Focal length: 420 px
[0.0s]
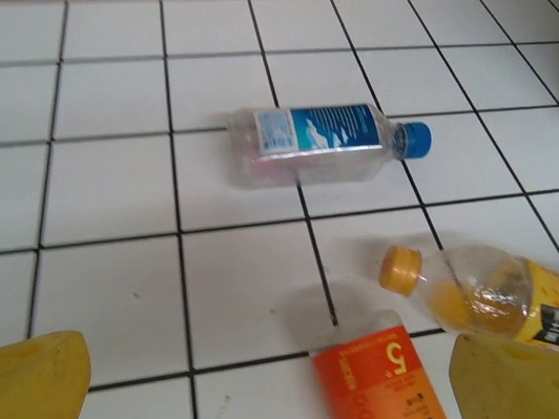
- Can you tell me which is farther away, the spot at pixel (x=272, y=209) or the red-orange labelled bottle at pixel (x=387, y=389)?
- The spot at pixel (x=272, y=209)
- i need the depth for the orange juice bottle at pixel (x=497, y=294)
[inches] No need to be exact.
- 10 inches
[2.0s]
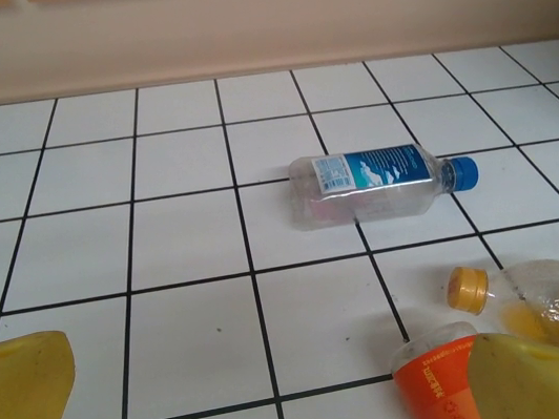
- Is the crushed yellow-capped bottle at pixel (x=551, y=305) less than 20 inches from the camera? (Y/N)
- Y
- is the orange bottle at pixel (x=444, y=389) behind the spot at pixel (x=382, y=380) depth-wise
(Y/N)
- N
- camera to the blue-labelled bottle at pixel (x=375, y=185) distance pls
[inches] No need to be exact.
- 13 inches
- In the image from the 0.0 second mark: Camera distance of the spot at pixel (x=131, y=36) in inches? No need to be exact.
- 16 inches
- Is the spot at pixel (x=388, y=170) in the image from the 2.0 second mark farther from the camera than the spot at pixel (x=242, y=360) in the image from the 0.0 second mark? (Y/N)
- Y
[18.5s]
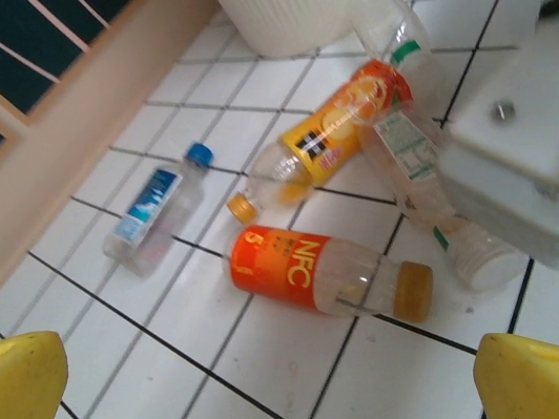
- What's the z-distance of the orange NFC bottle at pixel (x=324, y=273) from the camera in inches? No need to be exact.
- 12 inches
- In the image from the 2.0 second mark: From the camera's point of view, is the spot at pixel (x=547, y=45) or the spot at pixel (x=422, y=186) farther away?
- The spot at pixel (x=547, y=45)
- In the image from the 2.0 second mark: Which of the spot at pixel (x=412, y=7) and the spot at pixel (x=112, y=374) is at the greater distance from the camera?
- The spot at pixel (x=412, y=7)
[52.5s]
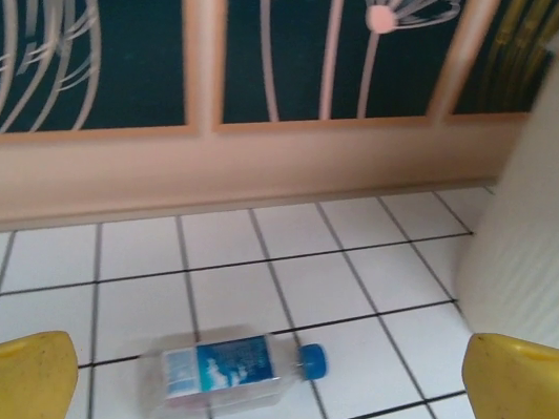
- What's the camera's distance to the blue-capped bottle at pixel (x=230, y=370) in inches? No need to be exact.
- 13 inches
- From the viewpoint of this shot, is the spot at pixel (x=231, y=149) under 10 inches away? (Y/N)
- N
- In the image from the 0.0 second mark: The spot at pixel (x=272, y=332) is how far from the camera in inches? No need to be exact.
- 11 inches
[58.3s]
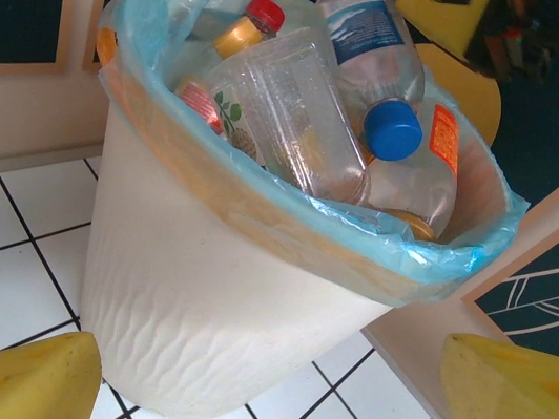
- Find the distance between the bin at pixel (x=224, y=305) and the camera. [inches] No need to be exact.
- 9 inches
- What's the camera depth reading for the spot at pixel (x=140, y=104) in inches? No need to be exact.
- 7 inches
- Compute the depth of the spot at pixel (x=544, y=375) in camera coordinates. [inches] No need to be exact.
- 3 inches
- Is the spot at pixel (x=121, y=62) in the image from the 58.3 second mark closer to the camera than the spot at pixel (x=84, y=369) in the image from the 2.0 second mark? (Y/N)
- Y
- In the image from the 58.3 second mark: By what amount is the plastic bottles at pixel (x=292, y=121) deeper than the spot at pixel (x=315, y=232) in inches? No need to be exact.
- 2 inches
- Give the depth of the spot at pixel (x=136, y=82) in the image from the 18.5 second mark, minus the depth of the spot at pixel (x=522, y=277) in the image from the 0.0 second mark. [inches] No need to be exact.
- 18 inches
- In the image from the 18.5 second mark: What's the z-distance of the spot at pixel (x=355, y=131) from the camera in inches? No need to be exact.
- 15 inches
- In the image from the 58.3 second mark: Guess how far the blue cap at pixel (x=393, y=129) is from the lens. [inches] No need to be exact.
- 9 inches
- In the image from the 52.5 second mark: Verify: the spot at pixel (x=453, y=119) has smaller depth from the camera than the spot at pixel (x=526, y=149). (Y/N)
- N
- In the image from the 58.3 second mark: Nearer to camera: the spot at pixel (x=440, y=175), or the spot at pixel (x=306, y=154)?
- The spot at pixel (x=306, y=154)
